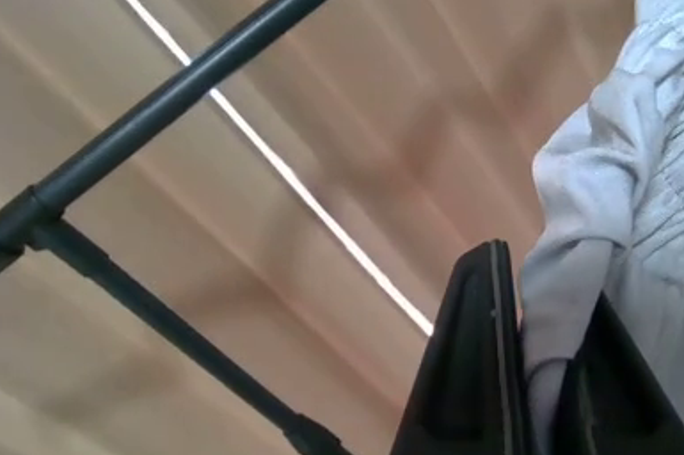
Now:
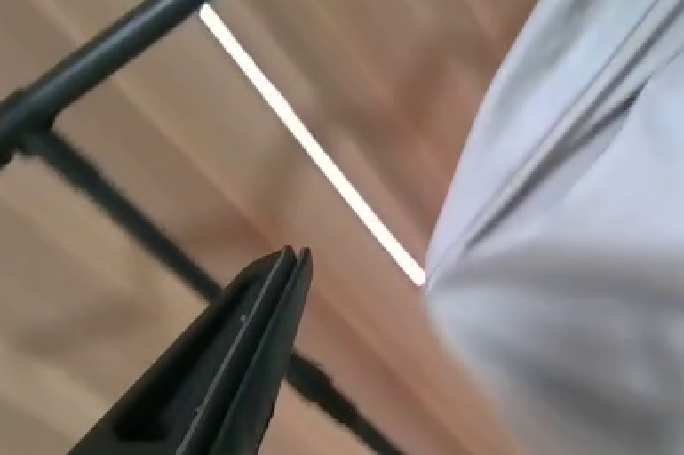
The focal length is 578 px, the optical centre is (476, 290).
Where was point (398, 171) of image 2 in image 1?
[404, 224]
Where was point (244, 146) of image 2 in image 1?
[252, 210]
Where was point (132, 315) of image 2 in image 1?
[152, 377]
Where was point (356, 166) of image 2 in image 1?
[361, 222]
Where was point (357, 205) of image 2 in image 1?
[365, 259]
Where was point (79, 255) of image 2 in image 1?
[99, 323]
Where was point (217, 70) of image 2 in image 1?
[224, 141]
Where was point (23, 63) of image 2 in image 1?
[43, 149]
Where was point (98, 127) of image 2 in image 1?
[114, 201]
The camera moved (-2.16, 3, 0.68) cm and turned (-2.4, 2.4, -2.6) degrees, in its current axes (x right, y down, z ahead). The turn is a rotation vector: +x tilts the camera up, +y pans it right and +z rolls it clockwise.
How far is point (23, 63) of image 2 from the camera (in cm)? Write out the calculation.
Match in image 1: (43, 149)
Lens distortion: too large to triangulate
Estimated depth ~ 53.0 cm
